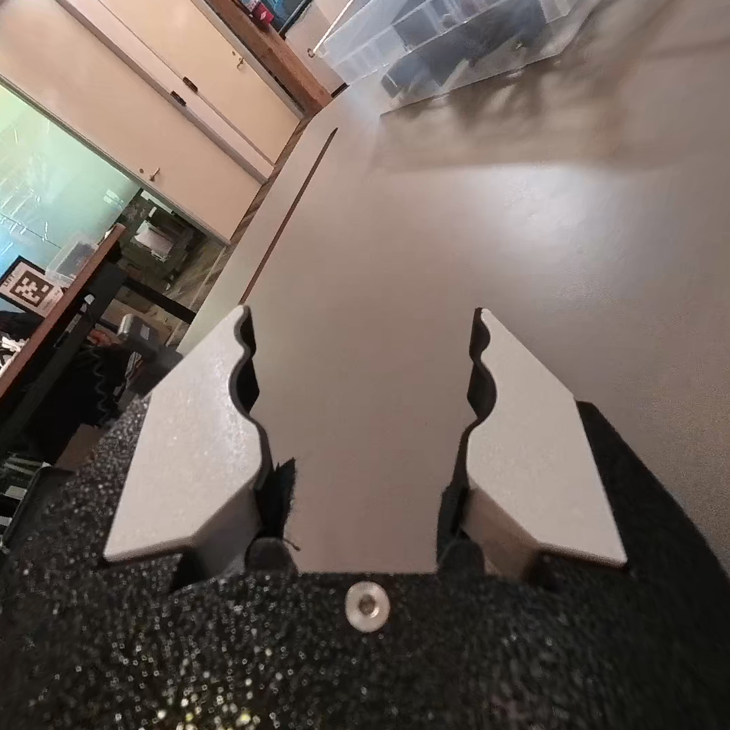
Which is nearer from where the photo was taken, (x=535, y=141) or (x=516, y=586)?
(x=516, y=586)

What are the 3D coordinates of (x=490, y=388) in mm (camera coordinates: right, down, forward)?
(31, 6, 95)

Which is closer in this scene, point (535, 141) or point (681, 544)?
point (681, 544)

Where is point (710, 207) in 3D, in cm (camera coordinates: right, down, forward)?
(13.5, -6.2, 14.5)

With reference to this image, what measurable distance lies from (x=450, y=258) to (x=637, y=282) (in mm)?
108

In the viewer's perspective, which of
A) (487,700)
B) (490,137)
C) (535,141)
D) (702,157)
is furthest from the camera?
(490,137)

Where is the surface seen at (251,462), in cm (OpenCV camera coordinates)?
(-2.2, 1.9, 7.4)

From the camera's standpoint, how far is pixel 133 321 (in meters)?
0.457

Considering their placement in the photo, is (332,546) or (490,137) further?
(490,137)

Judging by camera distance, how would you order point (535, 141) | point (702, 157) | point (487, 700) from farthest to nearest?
point (535, 141)
point (702, 157)
point (487, 700)

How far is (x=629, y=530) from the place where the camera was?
0.212 ft

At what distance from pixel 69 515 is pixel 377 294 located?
0.232m

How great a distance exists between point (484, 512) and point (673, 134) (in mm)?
207

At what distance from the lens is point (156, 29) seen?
11.639 feet

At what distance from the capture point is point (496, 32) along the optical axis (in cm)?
27.2

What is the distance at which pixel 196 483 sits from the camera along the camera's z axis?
0.071 metres

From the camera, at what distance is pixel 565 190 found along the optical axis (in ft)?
0.655

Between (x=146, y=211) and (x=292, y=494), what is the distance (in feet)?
13.998

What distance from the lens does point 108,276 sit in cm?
145.1

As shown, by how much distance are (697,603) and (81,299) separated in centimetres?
177.7

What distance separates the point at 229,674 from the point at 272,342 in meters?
0.324

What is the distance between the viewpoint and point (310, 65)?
12.699ft

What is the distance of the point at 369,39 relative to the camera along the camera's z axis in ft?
1.144
